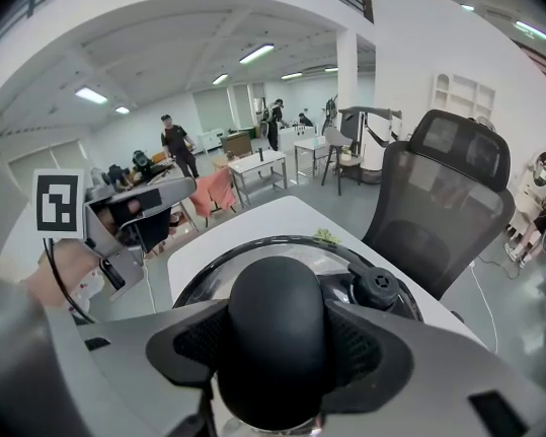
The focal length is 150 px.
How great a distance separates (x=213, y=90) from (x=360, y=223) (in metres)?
6.28

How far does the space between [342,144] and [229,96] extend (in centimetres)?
523.8

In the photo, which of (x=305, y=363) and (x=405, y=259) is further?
(x=405, y=259)

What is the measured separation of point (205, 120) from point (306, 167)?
4.55 metres

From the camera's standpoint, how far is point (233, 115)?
16.899 ft

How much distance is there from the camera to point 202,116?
15.484 feet

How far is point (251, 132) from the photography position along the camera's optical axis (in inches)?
215.21

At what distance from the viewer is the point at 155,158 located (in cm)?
410.2

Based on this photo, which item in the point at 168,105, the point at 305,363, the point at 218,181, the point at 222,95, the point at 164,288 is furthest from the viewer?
the point at 222,95

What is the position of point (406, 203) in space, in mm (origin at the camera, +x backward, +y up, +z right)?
(-470, 63, 510)

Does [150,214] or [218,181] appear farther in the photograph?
[218,181]

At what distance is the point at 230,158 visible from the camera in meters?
3.18

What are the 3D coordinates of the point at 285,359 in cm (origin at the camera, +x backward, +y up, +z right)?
(-7.0, -8.3, 0.7)

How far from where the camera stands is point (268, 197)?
2.17 meters

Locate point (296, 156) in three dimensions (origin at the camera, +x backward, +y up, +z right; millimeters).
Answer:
(-2563, 1084, 402)

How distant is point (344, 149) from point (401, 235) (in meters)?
1.56

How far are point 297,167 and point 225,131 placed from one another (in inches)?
168.77

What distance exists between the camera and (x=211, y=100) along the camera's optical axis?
4.59 m

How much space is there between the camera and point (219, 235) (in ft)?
1.83

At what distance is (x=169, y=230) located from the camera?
0.658 ft

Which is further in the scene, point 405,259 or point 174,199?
point 405,259

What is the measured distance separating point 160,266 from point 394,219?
6.760ft

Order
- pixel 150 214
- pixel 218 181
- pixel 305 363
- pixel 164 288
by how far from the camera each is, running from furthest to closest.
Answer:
pixel 218 181
pixel 164 288
pixel 150 214
pixel 305 363
